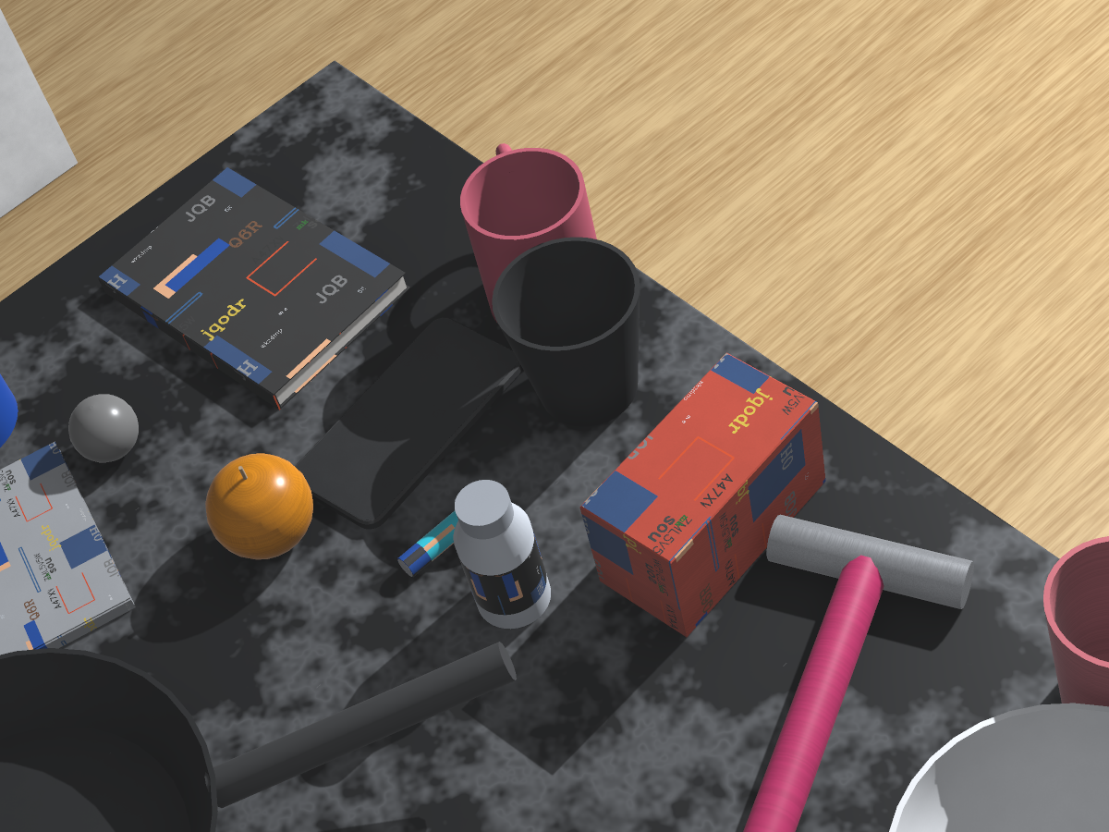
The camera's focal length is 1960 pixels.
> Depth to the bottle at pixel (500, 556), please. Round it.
1.1 m
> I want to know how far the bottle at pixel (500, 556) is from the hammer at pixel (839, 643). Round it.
0.2 m
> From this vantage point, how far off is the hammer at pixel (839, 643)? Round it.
1.0 m
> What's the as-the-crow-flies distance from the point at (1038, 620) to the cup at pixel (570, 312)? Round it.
0.3 m
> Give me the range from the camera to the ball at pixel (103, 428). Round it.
1.2 m
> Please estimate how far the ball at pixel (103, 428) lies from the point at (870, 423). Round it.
1.2 m
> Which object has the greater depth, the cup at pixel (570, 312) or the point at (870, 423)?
The point at (870, 423)
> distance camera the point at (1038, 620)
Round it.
1.1 m
